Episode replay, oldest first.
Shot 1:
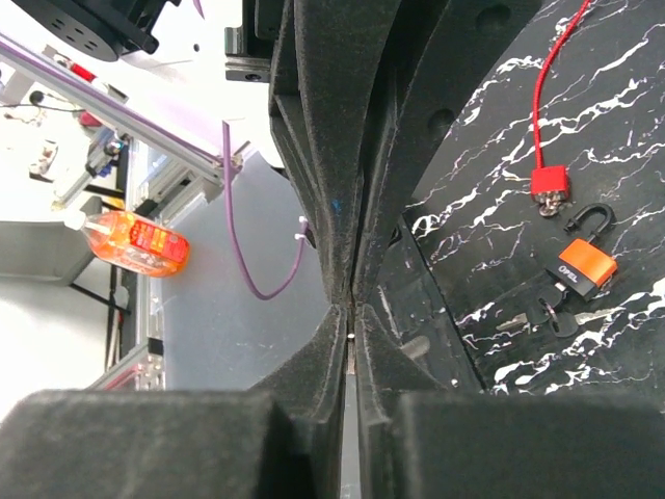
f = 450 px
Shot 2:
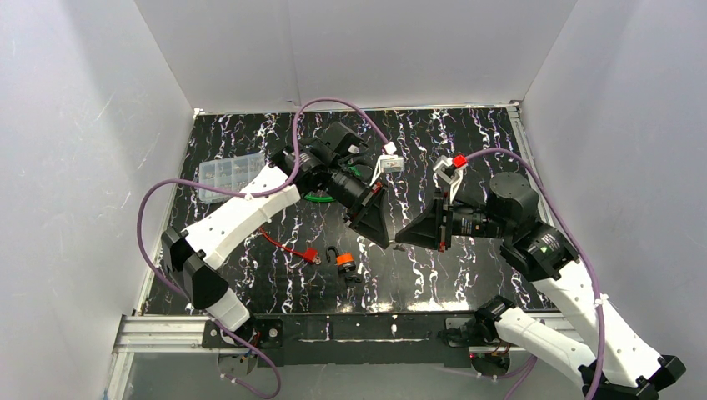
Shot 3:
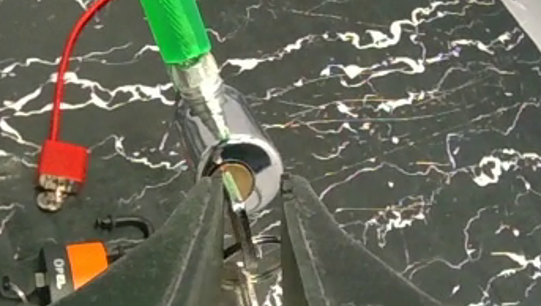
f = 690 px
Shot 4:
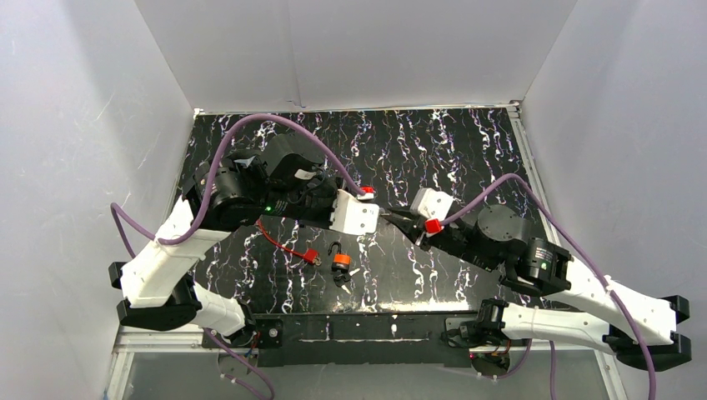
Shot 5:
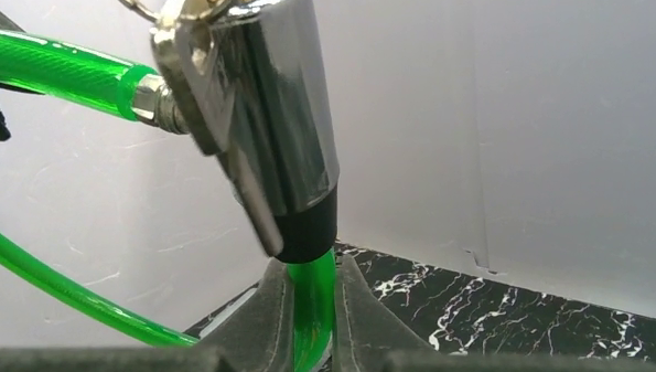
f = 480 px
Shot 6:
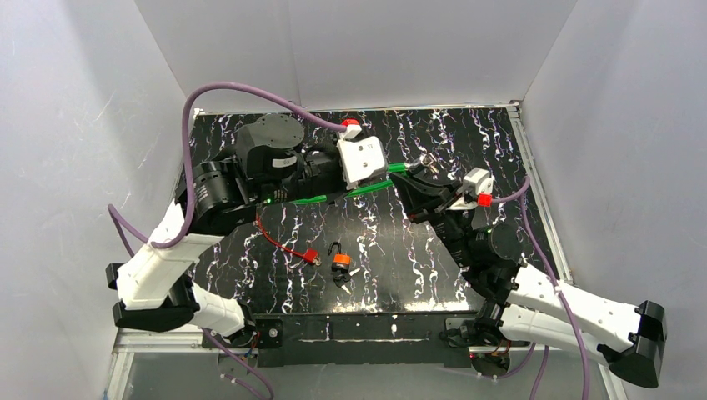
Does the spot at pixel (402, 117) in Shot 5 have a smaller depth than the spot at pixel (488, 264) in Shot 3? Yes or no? no
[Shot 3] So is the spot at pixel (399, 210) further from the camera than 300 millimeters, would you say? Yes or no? yes
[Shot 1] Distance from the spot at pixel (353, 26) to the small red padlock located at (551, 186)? 394 millimeters
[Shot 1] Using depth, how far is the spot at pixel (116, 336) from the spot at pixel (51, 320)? 335 millimeters
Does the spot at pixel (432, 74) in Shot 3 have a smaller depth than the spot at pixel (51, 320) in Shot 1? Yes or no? yes
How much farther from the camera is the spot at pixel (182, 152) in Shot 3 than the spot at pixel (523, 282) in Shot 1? 119 millimeters
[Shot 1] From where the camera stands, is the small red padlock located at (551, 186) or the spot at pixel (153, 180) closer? the small red padlock located at (551, 186)
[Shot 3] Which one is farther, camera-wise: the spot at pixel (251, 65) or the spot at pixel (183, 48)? the spot at pixel (251, 65)
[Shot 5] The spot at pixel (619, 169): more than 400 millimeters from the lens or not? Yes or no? yes
